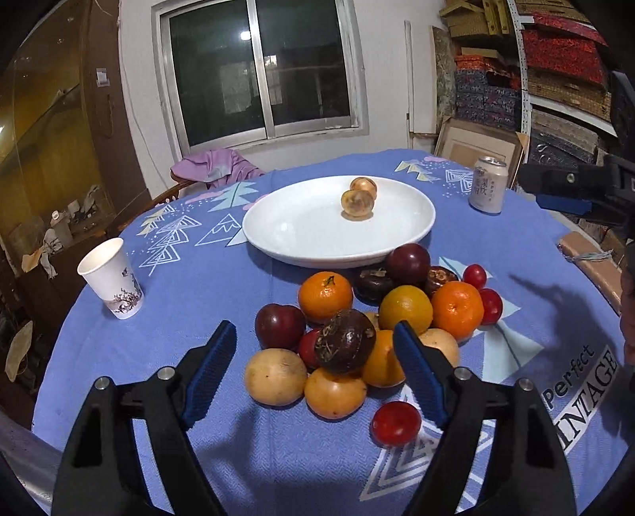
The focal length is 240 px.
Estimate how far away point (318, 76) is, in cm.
118.5
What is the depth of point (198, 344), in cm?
20.1
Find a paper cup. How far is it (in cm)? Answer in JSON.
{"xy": [111, 284], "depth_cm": 20.5}
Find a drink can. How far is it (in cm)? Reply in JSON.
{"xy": [487, 184], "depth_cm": 30.7}
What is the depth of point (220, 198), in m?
0.49
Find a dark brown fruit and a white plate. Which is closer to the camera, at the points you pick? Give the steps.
Dark brown fruit: at (345, 341), depth ~ 12.6 cm
White plate: at (337, 258), depth ~ 21.8 cm
Depths: 12.6 < 21.8
Closer: dark brown fruit
